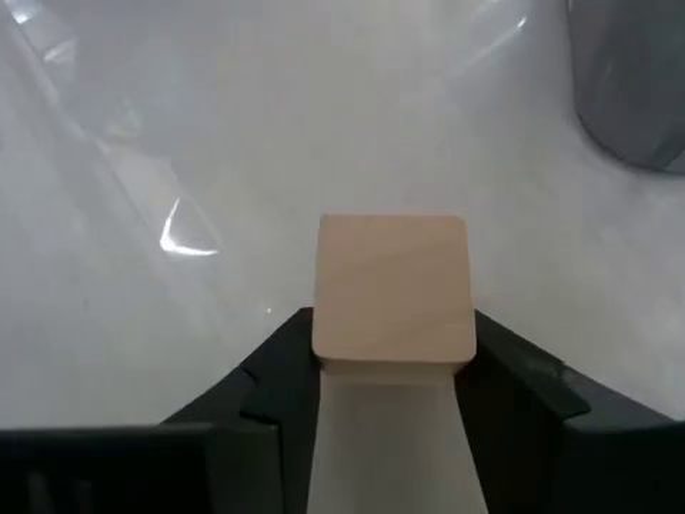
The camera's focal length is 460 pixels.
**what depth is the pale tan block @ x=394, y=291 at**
3.3 inches

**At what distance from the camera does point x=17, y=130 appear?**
6.9 inches

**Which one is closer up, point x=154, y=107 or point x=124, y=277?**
Point x=124, y=277

